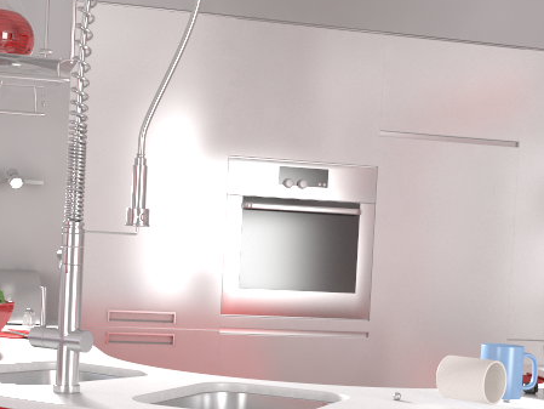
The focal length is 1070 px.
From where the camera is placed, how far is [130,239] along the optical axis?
393 cm

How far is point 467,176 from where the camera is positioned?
433cm

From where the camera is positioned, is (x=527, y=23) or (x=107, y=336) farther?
(x=527, y=23)

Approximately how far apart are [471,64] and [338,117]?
0.60 m

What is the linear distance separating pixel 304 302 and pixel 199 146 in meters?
0.72

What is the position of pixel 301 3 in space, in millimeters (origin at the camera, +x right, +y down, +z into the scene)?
(107, -755, 4154)

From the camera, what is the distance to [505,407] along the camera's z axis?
6.78 ft

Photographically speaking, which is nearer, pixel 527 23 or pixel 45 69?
pixel 45 69

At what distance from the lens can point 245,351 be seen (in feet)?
13.3

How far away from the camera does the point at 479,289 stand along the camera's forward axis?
433 centimetres

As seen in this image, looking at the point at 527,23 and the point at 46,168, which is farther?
the point at 527,23

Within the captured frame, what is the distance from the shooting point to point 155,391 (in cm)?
201

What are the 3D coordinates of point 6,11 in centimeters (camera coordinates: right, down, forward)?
(-70, -50, 285)

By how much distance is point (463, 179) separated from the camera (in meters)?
4.32

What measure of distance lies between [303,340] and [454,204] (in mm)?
819

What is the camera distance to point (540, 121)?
4.43 metres

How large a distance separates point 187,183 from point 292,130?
1.50 ft

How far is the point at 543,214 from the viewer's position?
4424 millimetres

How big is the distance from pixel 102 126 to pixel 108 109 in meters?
0.07

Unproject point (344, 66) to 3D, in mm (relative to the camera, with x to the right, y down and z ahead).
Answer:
(276, -525, 4196)

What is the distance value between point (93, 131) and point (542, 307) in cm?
194

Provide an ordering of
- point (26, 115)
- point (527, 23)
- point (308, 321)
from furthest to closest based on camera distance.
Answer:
point (527, 23), point (308, 321), point (26, 115)

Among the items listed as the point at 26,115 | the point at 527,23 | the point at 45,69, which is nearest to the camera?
the point at 45,69
